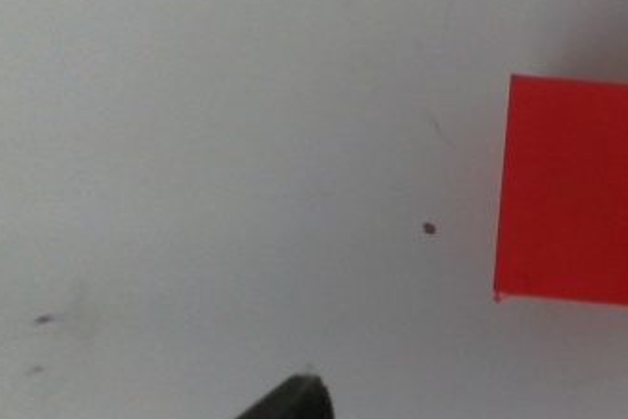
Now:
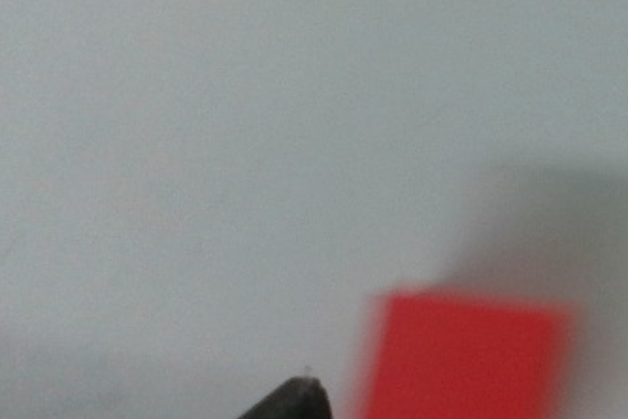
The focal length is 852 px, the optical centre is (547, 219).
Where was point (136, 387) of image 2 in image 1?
out of view
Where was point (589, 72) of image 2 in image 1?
out of view
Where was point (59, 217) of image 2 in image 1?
out of view
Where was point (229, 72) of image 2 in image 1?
out of view
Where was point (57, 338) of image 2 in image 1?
out of view
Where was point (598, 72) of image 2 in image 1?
out of view
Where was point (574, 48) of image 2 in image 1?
out of view
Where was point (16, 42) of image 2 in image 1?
out of view
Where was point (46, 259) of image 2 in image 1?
out of view
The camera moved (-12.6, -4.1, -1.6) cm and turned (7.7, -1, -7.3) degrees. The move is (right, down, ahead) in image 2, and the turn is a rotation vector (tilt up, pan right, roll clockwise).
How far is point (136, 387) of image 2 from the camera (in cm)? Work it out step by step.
Match in image 1: out of view, so can't triangulate
Depth by eye: about 27.4 cm
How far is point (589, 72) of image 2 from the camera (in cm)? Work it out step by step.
Match in image 1: out of view, so can't triangulate
Depth by eye: about 27.5 cm
